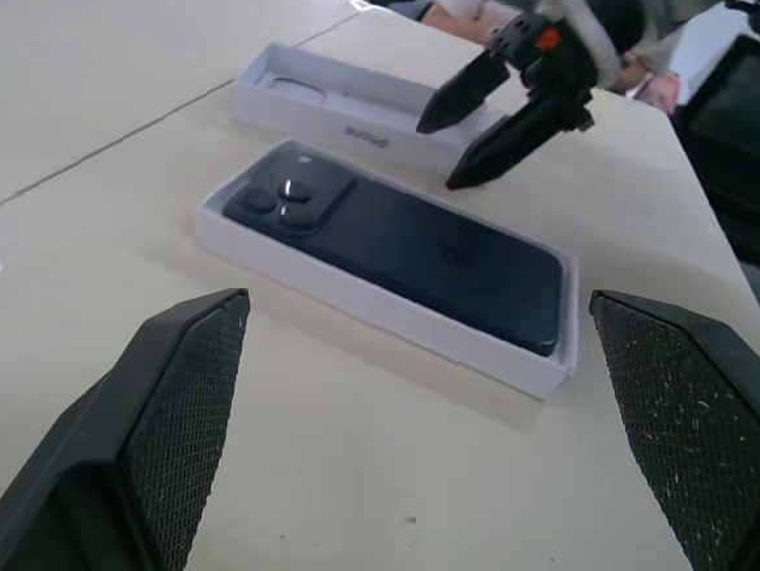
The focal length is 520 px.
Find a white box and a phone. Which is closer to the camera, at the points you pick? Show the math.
White box: pixel (538, 375), depth ~ 20.9 cm
Phone: pixel (450, 263), depth ~ 23.2 cm
Depths: 20.9 < 23.2
Answer: white box
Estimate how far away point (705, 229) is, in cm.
39.9
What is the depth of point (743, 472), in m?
0.06
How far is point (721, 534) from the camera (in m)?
0.07
